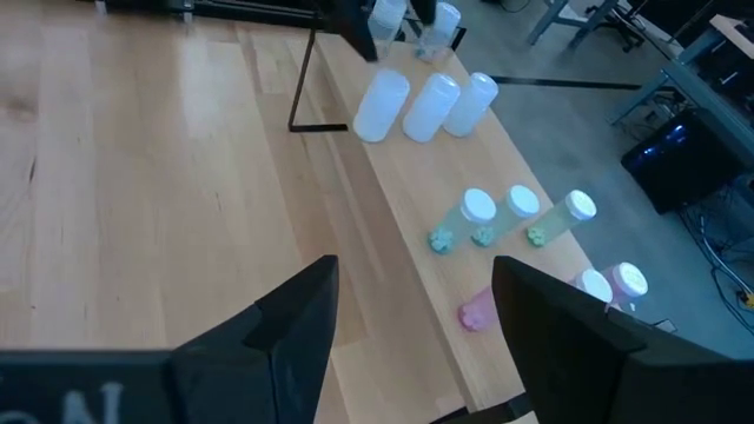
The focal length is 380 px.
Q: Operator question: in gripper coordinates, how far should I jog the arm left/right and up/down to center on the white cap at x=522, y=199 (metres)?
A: To center the white cap at x=522, y=199 on the tool axis, the gripper moves 0.102 metres right and 0.042 metres down.
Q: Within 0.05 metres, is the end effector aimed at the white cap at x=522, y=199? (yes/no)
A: no
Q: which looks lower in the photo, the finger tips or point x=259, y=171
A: In the photo, the finger tips appear lower than point x=259, y=171.
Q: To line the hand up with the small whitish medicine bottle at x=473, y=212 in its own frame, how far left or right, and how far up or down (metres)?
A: In gripper coordinates, pointing the fingers straight at the small whitish medicine bottle at x=473, y=212 calls for a shift of 0.057 metres right and 0.042 metres down.
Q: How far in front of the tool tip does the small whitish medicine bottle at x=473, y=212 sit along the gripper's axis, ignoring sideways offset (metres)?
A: Counting only the direction the gripper points, the small whitish medicine bottle at x=473, y=212 is ahead of the jaw tips by 0.156 metres.
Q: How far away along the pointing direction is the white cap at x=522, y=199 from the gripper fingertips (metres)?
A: For the fingertips to be even with the white cap at x=522, y=199, the arm must advance 0.185 metres.
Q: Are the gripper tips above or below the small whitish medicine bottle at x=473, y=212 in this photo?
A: The gripper tips appear below the small whitish medicine bottle at x=473, y=212 in the photo.
